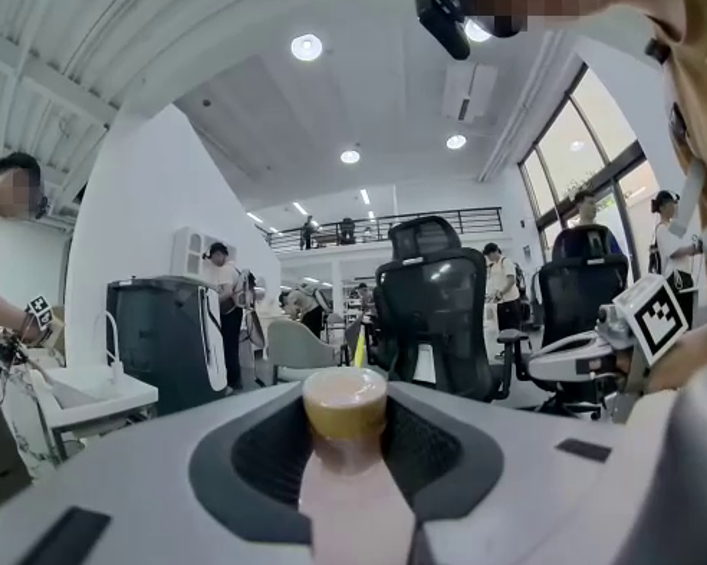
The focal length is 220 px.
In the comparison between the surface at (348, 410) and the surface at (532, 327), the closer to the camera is the surface at (348, 410).
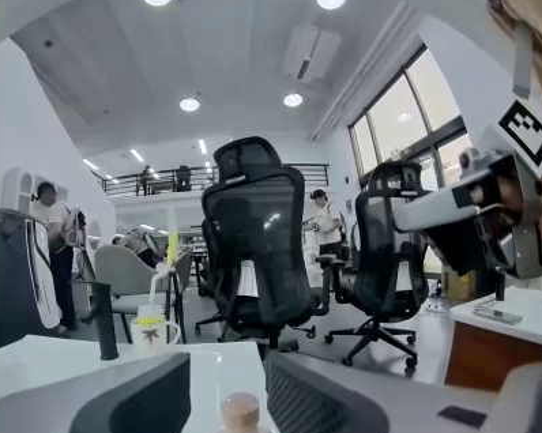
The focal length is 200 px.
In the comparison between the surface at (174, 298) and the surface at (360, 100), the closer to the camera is the surface at (174, 298).
